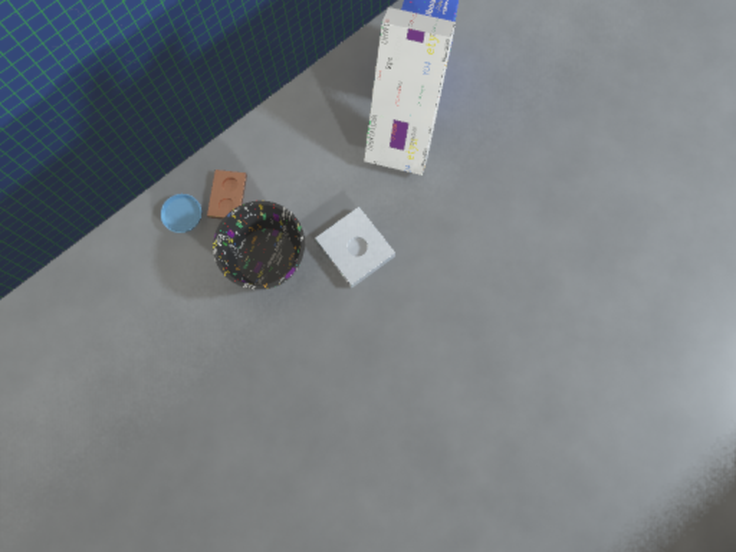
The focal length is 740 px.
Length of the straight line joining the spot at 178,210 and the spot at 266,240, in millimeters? 121
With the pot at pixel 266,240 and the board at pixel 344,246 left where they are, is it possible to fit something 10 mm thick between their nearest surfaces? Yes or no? yes
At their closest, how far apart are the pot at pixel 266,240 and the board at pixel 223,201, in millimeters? 18
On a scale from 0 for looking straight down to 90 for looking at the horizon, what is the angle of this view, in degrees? 14
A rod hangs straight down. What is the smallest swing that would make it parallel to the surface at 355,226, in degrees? 90
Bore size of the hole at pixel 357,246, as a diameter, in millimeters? 25
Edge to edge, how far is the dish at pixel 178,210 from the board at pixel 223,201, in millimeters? 7
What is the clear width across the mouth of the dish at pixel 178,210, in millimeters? 49
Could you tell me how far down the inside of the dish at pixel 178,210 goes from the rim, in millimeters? 7
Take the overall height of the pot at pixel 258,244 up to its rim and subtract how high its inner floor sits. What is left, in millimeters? 54
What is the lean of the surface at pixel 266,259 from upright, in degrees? 90
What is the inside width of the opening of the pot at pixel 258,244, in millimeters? 98
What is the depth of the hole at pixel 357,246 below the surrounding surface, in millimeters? 9
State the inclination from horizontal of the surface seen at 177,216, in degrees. 0
